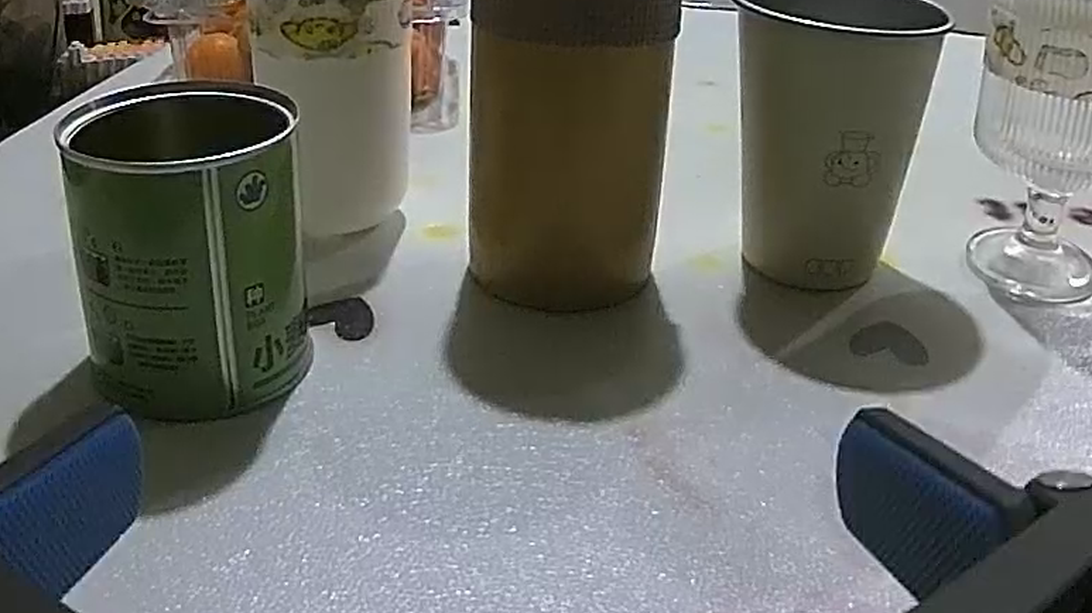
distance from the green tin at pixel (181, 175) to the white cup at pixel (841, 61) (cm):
21.2
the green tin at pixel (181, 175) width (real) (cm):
6.6
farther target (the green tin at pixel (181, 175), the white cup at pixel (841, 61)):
white cup
